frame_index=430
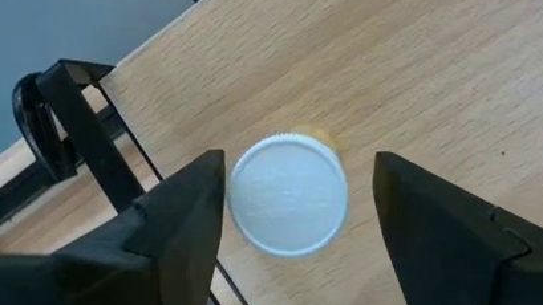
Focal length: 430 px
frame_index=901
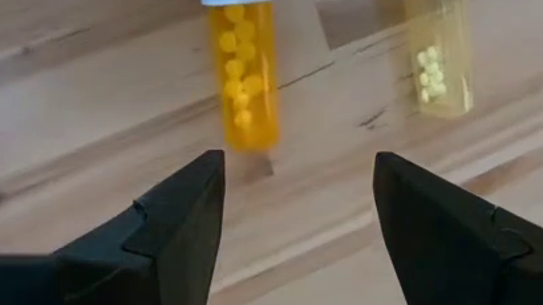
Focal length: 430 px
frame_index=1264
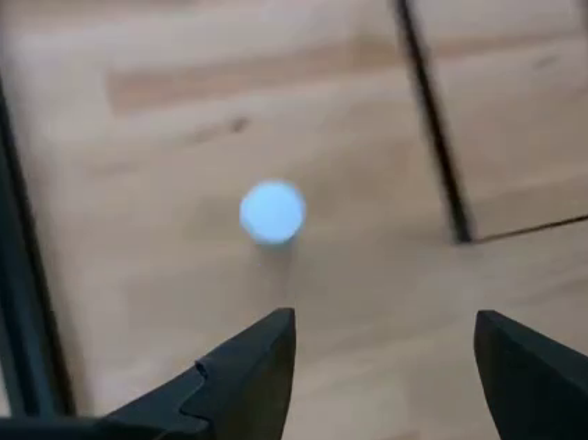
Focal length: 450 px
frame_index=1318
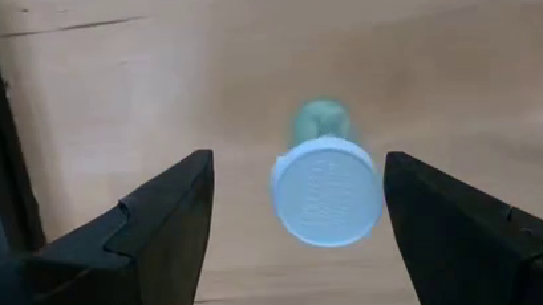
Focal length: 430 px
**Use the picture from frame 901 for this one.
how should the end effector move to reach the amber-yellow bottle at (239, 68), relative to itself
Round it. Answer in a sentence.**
That's 1 inch to the left, 0 inches up and 2 inches forward.

